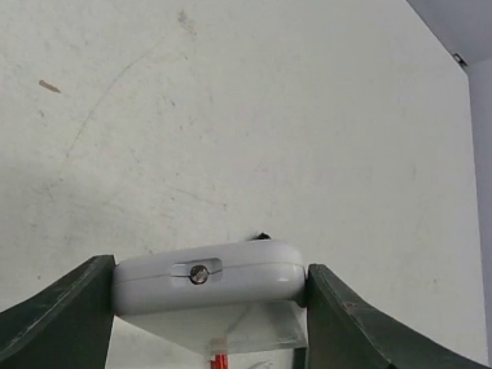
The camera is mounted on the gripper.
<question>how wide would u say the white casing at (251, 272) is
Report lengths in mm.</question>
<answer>15 mm.</answer>
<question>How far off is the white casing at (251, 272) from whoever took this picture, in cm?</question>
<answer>13.2 cm.</answer>
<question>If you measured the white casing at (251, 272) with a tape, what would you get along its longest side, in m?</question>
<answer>0.051 m.</answer>
